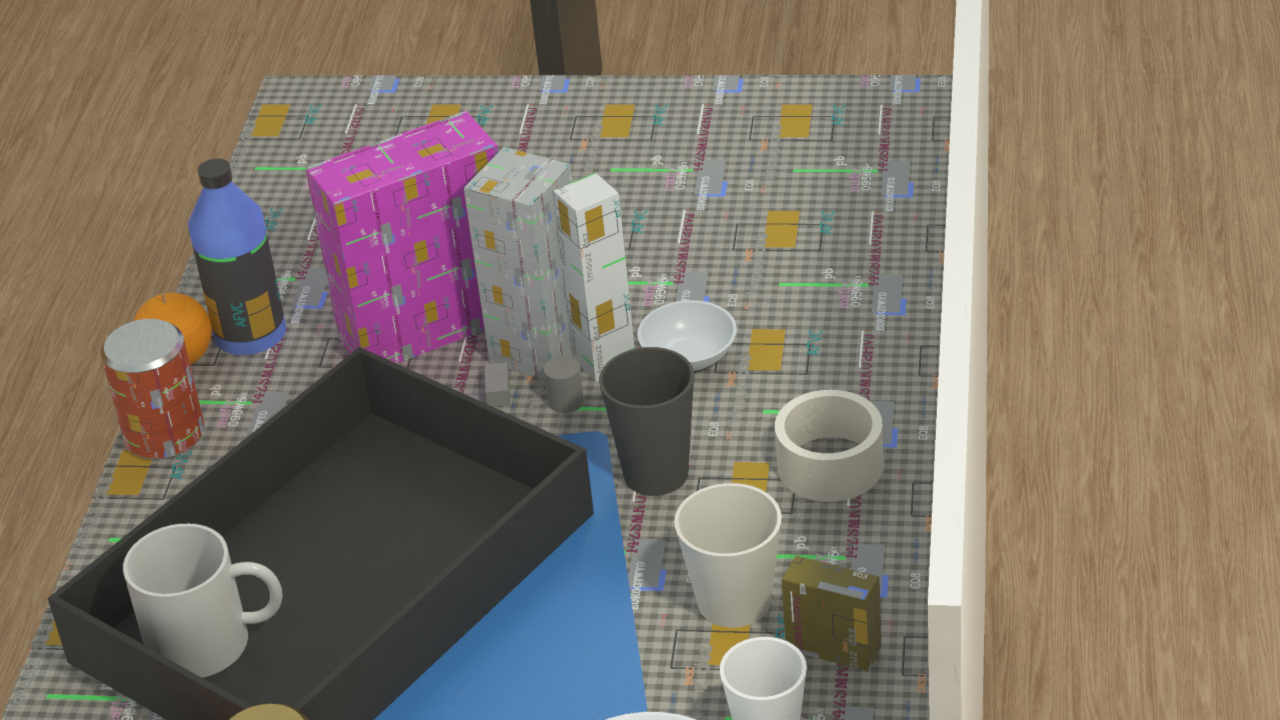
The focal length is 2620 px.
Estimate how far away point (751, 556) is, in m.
2.087
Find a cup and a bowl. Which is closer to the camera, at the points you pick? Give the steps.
Cup: pixel (650, 416), depth ≈ 220.8 cm
Bowl: pixel (690, 331), depth ≈ 244.3 cm
Compare the depths: 220.8 < 244.3
Closer to the camera: cup
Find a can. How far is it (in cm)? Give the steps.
Pixel: (152, 388)
Opposite edges: (135, 321), (171, 456)
Apparent size = sqrt((171 - 135)^2 + (456 - 321)^2) = 140 px
Actual size ≈ 12.5 cm
Distance from the camera = focal length * actual size / apparent size = 2620 * 12.5 / 140 = 233.9 cm
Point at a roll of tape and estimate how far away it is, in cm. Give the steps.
Pixel: (829, 468)
Opposite edges: (776, 446), (882, 446)
Apparent size = 882 - 776 = 106 px
Actual size ≈ 9.1 cm
Distance from the camera = focal length * actual size / apparent size = 2620 * 9.1 / 106 = 224.9 cm
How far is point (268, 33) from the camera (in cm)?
436.2
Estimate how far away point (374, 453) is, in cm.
234.8
